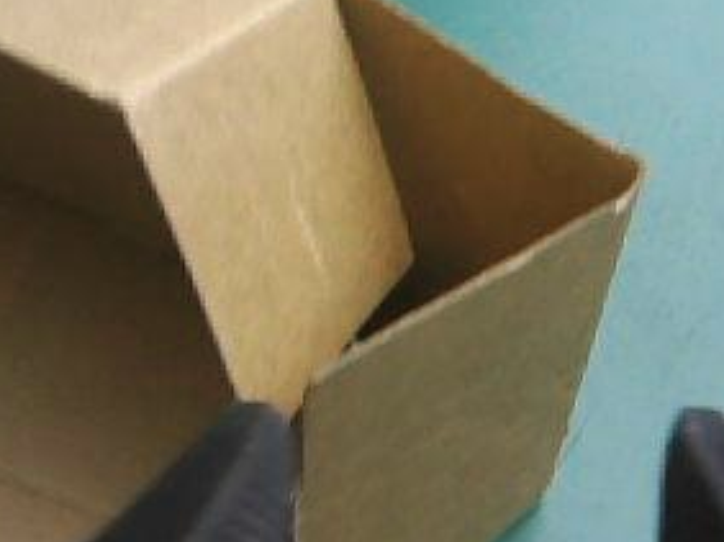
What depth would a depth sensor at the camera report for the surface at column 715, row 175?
539 millimeters
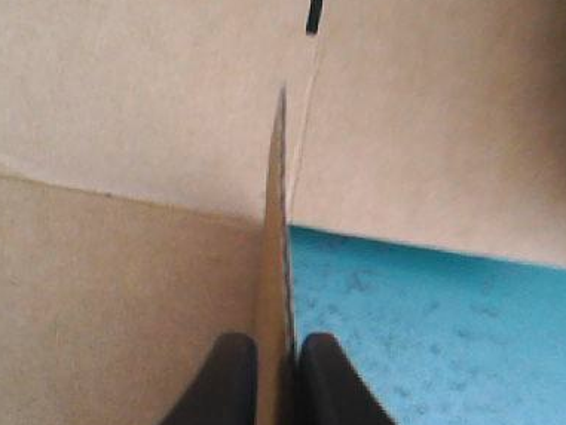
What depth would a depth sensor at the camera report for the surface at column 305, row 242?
233 millimeters
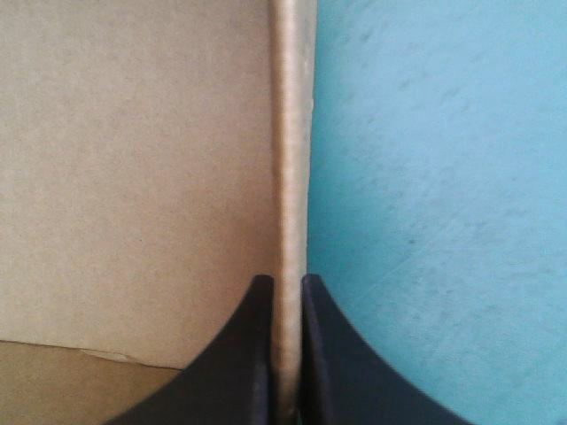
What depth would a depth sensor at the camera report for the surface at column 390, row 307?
225 millimeters
